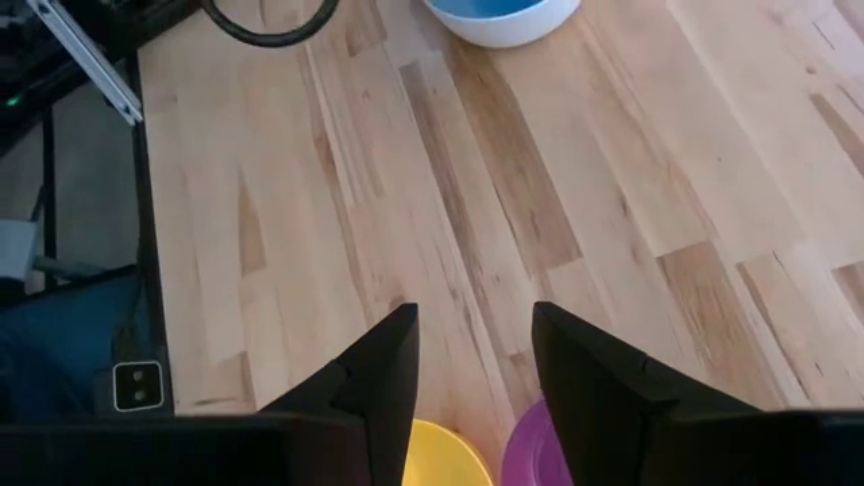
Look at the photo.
**Question:** To head to the white bowl near x=515, y=29, should the purple bowl near x=535, y=466 move down or up in the image?
**Answer:** Up

**Question:** Can you tell me which way the gripper should slide sideways to avoid the white bowl near x=515, y=29?
**Answer:** Left

**Question:** I need the purple bowl near x=535, y=466 lined up with the gripper without moving the gripper. Should I move it left or right, as it appears in the image?
**Answer:** Left

**Question:** Image-space vertical direction of the white bowl near x=515, y=29 relative to the small round yellow plastic bowl near x=442, y=461: up or down?
**Answer:** Up

**Question:** Which side should the gripper move toward to increase its distance from the small round yellow plastic bowl near x=442, y=461?
**Answer:** Right

